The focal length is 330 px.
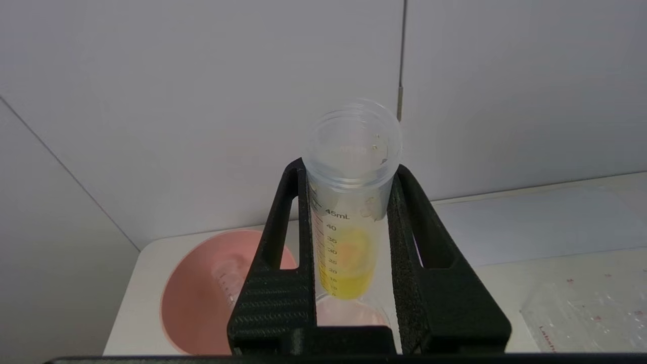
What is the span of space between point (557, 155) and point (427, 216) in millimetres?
464

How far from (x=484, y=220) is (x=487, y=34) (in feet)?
0.818

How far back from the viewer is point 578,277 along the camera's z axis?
1.262 feet

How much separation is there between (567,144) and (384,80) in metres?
0.285

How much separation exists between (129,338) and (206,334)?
11.1 centimetres

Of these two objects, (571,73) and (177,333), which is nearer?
(177,333)

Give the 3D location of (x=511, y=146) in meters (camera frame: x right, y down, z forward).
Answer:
(0.254, -0.044, 0.431)

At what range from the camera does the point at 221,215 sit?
47.4cm

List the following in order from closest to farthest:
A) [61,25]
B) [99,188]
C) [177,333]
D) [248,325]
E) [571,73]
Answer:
[248,325] → [61,25] → [177,333] → [571,73] → [99,188]

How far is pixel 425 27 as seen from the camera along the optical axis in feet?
1.030

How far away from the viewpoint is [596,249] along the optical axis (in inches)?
15.94

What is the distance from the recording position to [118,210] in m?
0.440

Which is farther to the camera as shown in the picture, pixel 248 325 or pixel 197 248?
pixel 197 248

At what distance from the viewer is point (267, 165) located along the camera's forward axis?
41.8 cm

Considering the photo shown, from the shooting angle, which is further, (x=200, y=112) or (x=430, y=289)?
(x=200, y=112)

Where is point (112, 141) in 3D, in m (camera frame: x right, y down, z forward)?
(-0.235, -0.043, 0.366)

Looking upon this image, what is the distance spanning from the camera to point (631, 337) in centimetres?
33.5

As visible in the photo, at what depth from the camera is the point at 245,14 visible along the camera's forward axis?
29.3cm

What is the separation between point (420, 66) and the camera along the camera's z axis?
0.342 m

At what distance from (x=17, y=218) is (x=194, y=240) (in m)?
0.218

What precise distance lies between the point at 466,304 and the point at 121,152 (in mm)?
411

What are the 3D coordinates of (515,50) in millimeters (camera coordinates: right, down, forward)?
(203, -135, 337)

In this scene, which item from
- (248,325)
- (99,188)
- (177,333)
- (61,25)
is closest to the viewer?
(248,325)
